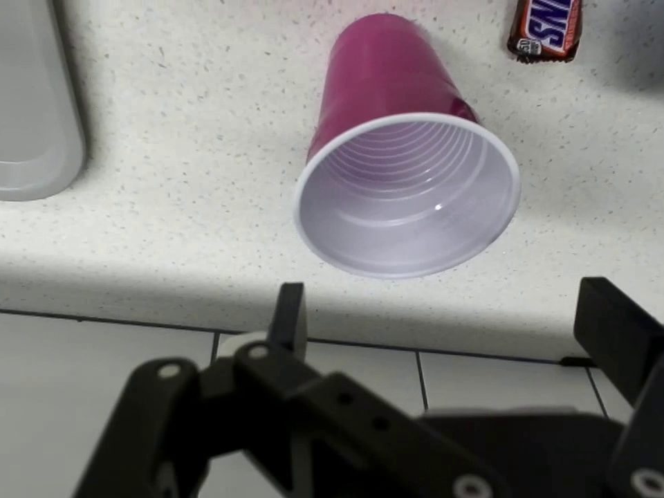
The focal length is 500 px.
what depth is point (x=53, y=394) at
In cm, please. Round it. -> 41 cm
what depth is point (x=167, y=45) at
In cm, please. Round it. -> 27 cm
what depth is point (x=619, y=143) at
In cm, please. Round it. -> 33 cm
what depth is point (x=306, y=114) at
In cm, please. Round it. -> 31 cm
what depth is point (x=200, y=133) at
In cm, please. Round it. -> 32 cm
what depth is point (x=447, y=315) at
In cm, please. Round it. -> 48 cm
